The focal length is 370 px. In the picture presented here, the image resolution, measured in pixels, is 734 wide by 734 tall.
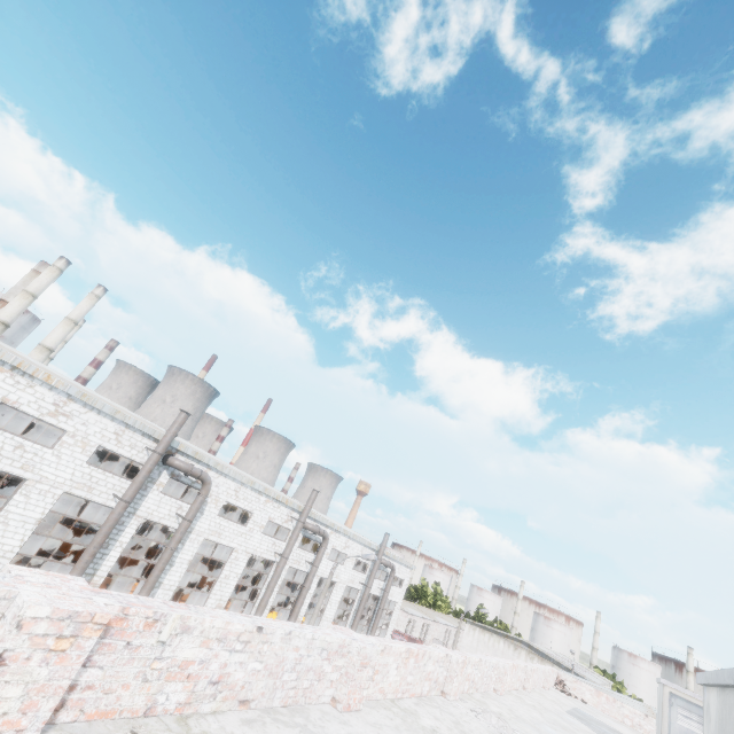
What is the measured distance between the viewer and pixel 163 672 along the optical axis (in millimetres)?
3342

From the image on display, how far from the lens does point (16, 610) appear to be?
2.42m

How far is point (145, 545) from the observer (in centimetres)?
3862

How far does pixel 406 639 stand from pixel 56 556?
4378cm

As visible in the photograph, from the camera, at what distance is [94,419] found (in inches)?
755

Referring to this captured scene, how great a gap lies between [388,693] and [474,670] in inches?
190

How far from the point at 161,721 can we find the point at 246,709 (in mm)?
1135

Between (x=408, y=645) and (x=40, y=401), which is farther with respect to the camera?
(x=40, y=401)

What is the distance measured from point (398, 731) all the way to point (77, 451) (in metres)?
20.2

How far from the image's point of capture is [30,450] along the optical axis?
17266 millimetres

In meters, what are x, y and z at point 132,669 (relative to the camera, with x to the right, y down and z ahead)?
(-2.00, 2.58, 3.13)

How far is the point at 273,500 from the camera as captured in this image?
1129 inches

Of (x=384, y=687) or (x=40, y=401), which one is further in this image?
(x=40, y=401)

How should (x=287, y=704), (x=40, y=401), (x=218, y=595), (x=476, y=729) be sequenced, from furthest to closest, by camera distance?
1. (x=218, y=595)
2. (x=40, y=401)
3. (x=476, y=729)
4. (x=287, y=704)

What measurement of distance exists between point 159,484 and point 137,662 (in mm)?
21926

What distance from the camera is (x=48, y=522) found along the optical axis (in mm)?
29422

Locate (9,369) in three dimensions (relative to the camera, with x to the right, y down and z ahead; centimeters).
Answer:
(-1612, 13, 1656)

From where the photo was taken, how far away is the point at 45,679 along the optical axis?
2516mm

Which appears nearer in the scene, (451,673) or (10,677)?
(10,677)

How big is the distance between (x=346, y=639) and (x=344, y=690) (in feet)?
1.98

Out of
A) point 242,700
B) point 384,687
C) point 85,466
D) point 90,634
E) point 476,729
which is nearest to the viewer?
point 90,634

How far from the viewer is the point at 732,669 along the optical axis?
9.80ft

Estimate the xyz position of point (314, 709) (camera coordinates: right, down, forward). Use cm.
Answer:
(-69, 451, 484)
